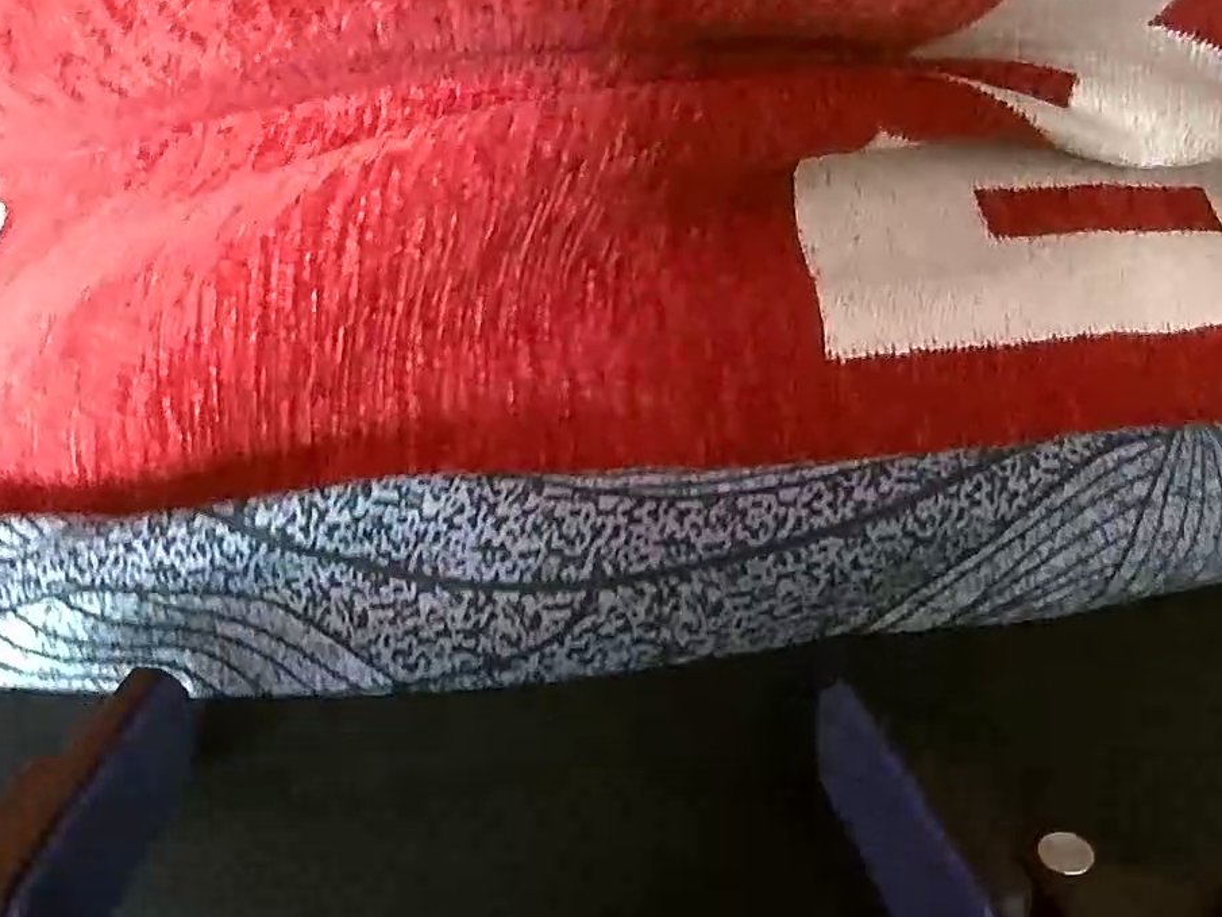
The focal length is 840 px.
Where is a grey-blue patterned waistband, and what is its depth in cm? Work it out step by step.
Pixel: (494, 578)
Edge pixels: (478, 476), (492, 687)
Size in the image = √((492 − 478)² + (687 − 476)²) = 211 px
Physical size ≈ 3.1 cm
Distance from the camera = focal length × physical size / size in the image = 840 × 3.1 / 211 = 12.3 cm
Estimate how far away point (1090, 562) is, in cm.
10.7
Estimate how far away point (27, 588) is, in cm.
12.9
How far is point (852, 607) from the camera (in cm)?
11.4
